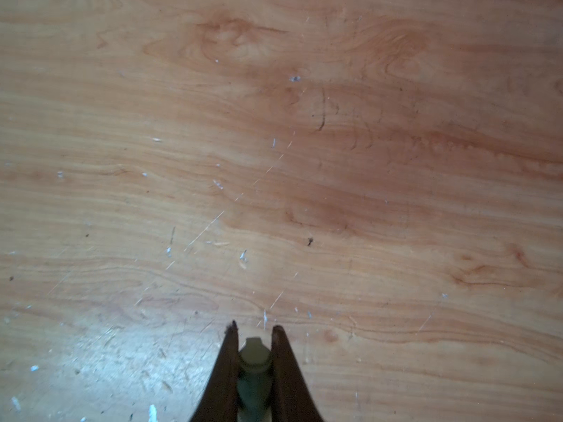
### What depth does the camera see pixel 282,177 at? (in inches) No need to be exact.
6 in.

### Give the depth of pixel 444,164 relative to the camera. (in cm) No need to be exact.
18 cm.

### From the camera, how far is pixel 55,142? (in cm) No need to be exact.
15 cm.

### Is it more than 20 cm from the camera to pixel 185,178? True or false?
False.

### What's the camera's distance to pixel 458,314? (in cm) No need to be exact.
18 cm.

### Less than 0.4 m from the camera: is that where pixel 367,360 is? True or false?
True.

